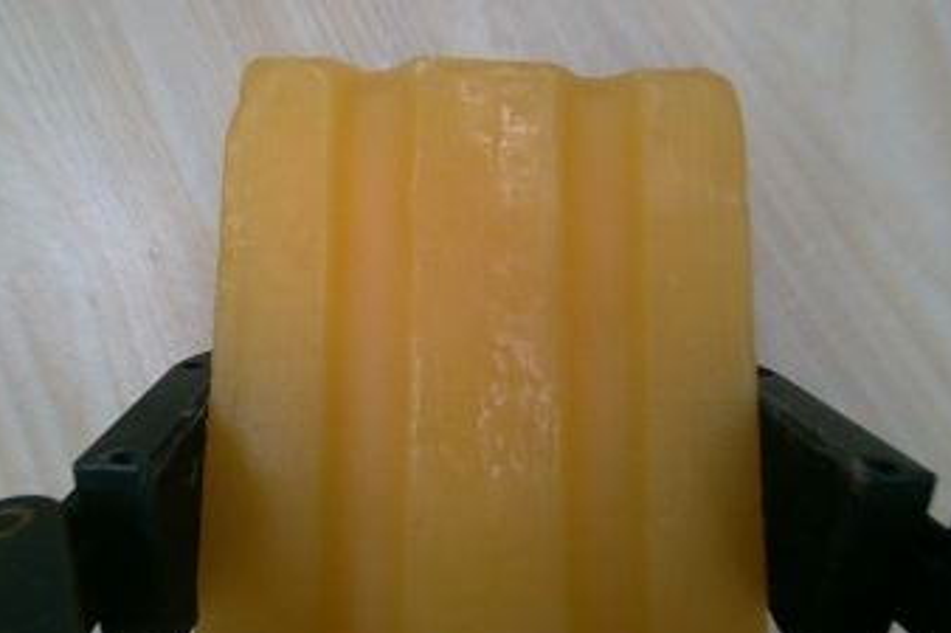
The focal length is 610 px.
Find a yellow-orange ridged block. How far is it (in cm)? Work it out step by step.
Position in the image: (485, 367)
Endpoints: (212, 367), (752, 367)
Apparent size = 752 - 212 = 540 px
Physical size: about 6.3 cm
Distance = focal length * physical size / apparent size = 610 * 6.3 / 540 = 7.1 cm
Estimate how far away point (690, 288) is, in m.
0.07
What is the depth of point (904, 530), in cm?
5.9
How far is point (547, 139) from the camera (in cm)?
6.9
